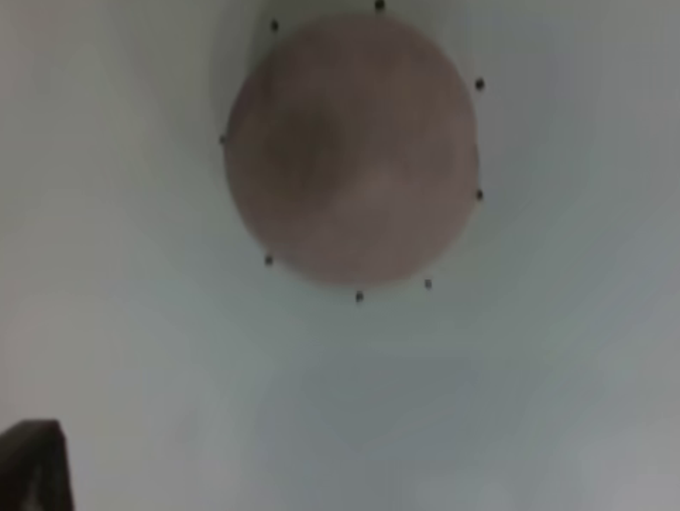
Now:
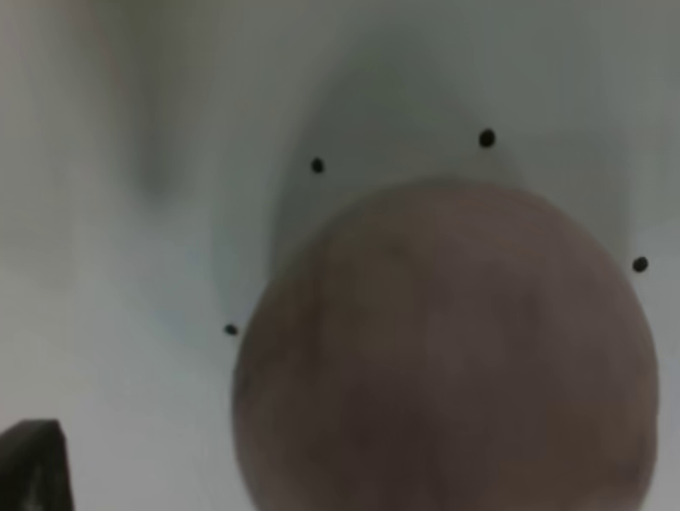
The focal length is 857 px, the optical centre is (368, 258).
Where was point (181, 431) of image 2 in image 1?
[194, 218]
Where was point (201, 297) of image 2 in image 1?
[205, 128]
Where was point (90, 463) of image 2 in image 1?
[136, 243]
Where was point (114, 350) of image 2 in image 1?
[151, 166]
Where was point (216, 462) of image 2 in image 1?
[217, 239]
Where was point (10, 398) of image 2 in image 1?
[84, 200]
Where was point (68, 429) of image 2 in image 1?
[121, 220]
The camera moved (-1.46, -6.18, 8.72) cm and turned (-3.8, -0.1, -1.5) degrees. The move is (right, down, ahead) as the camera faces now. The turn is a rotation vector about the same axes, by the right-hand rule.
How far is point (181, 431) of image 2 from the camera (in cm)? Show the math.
In image 1: (194, 218)
Lens distortion: small
Without the rotation = (194, 218) rotated by (3.8, 0.1, 1.5) degrees = (196, 156)
Parallax in y = 156 - 431 = -275 px
Pixels from centre = 156 - 258 = -102 px
Depth = (focal length × move down - pixels from centre × move ahead) / parallax = (857 × (-6.18) - (-102) × 8.72) / (-275) = (-5296.26 - (-889.44)) / (-275) = -4406.82 / (-275) = 16.0 cm
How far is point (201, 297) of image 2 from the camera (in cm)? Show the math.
In image 1: (205, 128)
Lens distortion: small
Without the rotation = (205, 128) rotated by (3.8, 0.1, 1.5) degrees = (209, 65)
Parallax in y = 65 - 297 = -232 px
Pixels from centre = 65 - 258 = -193 px
Depth = (focal length × move down - pixels from centre × move ahead) / parallax = (857 × (-6.18) - (-193) × 8.72) / (-232) = (-5296.26 - (-1682.96)) / (-232) = -3613.3 / (-232) = 15.6 cm
